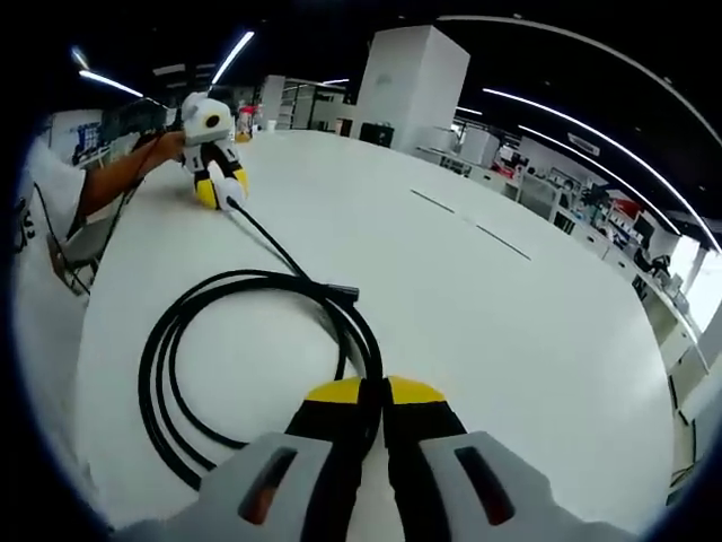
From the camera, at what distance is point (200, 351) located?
0.118 metres

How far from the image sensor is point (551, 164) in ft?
14.394

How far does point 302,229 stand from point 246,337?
161 mm

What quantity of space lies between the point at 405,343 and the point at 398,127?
10.415 ft

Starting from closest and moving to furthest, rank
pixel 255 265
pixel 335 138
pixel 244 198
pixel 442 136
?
pixel 255 265 → pixel 244 198 → pixel 335 138 → pixel 442 136

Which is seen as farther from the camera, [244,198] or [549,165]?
[549,165]

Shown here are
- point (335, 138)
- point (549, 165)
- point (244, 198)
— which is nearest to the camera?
point (244, 198)

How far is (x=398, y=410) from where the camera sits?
7.9 centimetres

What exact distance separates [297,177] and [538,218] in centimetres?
84.9

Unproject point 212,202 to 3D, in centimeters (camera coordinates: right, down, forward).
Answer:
(-22.6, -10.1, 26.6)

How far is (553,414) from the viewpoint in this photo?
0.402 feet

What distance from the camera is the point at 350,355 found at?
0.149 m

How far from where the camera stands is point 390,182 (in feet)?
1.787

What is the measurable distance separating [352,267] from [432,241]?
13.9 cm

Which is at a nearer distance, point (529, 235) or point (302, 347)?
point (302, 347)

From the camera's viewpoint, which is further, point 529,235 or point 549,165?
point 549,165

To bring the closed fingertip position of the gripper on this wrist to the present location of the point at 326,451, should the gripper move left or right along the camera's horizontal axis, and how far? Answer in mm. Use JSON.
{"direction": "left", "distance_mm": 25}

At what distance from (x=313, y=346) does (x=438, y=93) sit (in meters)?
3.592

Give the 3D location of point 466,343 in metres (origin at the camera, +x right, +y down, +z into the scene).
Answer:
(0.074, 0.055, 0.176)

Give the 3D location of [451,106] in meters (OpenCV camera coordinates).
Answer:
(1.172, -2.531, 2.782)

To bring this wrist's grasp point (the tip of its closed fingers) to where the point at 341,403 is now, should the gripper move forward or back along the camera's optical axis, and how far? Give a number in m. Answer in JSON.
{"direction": "back", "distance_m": 0.046}

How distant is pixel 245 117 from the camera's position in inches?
29.47

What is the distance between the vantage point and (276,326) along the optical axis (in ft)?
0.501

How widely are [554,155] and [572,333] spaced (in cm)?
672.9

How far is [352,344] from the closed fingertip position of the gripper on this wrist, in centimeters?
3.9

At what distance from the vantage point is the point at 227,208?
10.80 inches

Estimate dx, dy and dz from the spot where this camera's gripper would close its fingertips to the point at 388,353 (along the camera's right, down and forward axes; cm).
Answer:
(-0.1, -0.2, 2.8)
